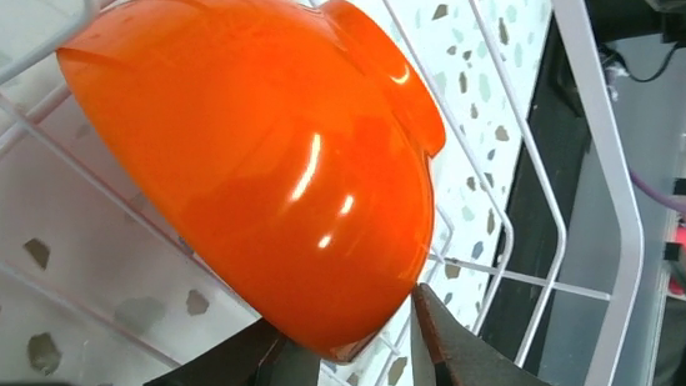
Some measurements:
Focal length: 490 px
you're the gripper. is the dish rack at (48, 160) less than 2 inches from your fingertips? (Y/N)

N

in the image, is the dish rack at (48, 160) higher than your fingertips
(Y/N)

Y

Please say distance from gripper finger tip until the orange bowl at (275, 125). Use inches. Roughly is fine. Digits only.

3

